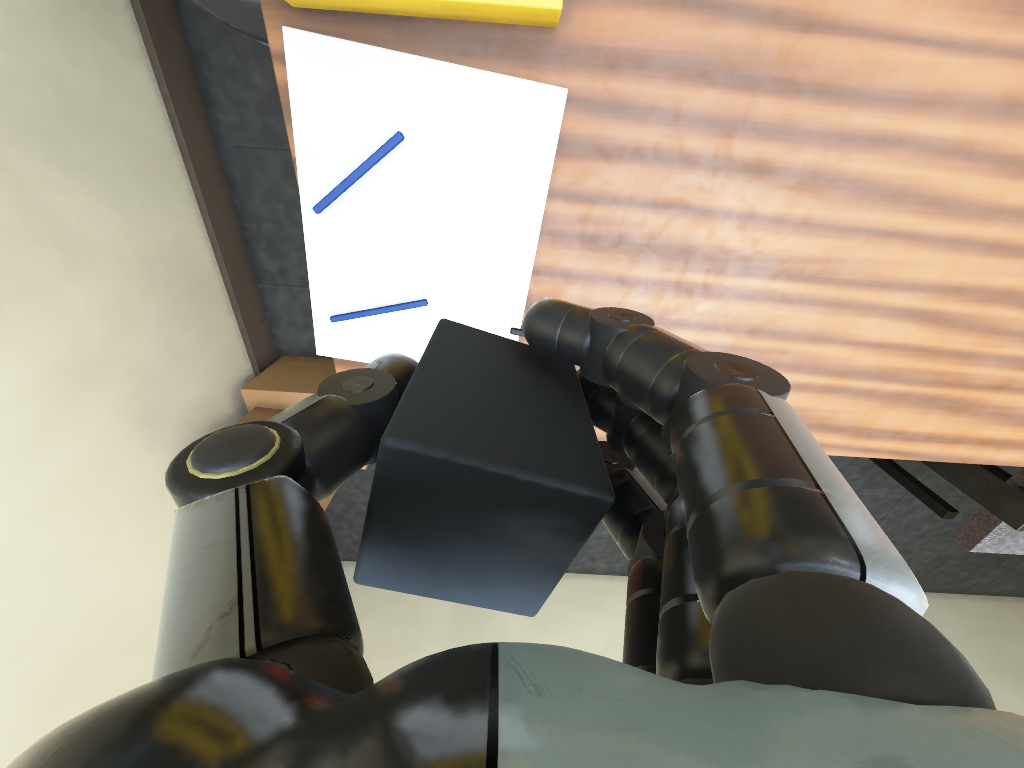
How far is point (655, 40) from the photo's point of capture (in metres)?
0.339

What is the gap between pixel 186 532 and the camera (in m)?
0.075

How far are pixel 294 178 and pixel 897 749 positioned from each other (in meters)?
1.419

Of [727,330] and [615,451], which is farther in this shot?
[727,330]

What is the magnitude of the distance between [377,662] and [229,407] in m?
1.280

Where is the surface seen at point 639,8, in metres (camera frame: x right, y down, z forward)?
(0.114, -0.336, 0.328)

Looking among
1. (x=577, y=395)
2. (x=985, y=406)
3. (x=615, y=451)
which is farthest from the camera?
(x=985, y=406)

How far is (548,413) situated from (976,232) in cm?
62.3

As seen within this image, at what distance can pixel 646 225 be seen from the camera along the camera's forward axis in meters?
0.418

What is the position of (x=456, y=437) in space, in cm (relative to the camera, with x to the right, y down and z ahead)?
(-1.4, 1.3, 9.1)

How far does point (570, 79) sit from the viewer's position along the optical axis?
354 millimetres

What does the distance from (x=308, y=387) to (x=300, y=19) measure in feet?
3.466

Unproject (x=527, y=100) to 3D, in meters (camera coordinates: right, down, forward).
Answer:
(0.015, -0.279, 0.360)

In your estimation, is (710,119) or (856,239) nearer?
(710,119)

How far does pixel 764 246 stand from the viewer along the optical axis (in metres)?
0.427

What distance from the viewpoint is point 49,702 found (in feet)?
2.462

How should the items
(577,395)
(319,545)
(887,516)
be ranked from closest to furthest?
1. (319,545)
2. (577,395)
3. (887,516)

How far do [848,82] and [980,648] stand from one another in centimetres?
298.3

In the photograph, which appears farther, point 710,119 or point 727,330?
point 727,330

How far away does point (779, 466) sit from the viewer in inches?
2.27

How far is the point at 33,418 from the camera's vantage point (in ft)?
2.286

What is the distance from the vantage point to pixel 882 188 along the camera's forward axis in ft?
1.296

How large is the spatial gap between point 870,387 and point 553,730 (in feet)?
2.317
